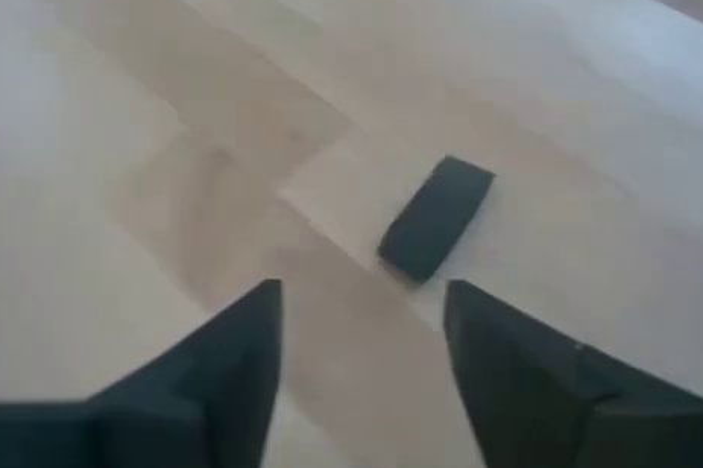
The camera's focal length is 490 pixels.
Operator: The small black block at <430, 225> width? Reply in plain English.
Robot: About 20 millimetres across.
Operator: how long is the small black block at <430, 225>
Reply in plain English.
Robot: 45 millimetres or so.
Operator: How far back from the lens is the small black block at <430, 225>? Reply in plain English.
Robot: It's 165 millimetres away.
